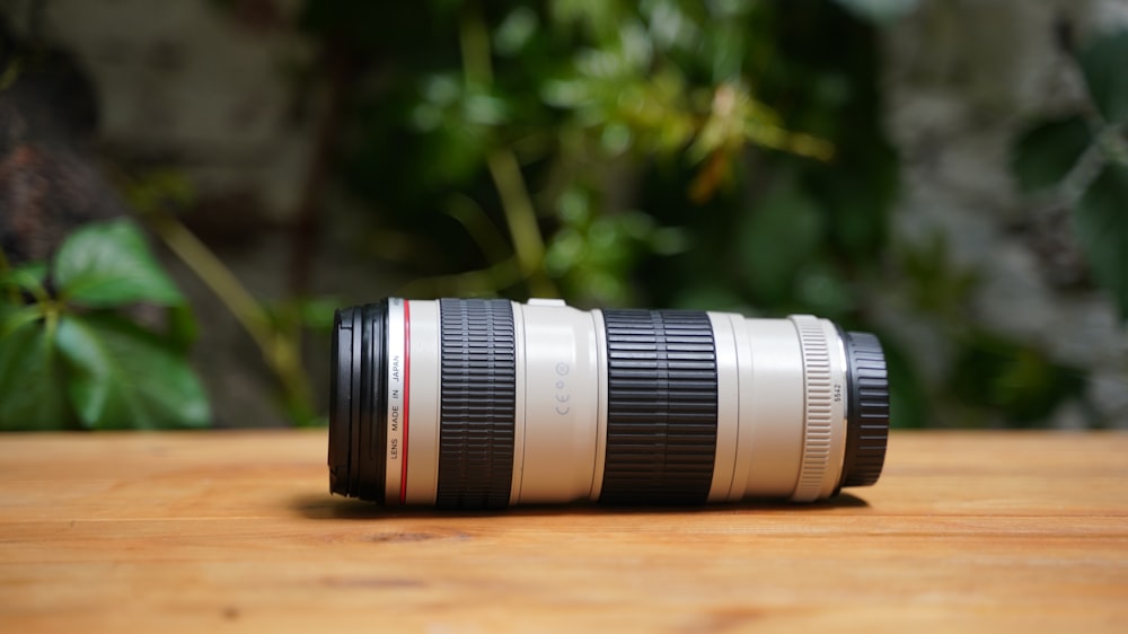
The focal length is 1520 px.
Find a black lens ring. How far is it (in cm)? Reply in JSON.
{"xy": [476, 403], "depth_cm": 55.4}
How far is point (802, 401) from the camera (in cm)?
57.5
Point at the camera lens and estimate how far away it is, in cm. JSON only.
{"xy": [599, 406], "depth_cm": 56.6}
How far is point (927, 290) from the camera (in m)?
0.916
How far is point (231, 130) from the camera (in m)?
1.027
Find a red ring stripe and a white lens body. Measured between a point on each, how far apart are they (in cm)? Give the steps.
Red ring stripe: pixel (406, 396), depth ~ 54.9 cm
White lens body: pixel (574, 404), depth ~ 56.1 cm
Difference in the image plane ~ 6.1 cm
Depth difference = 56.1 - 54.9 = 1.2 cm
Total distance = sqrt(difference in the image plane**2 + depth difference**2) = sqrt(6.1**2 + 1.2**2) = 6.2 cm
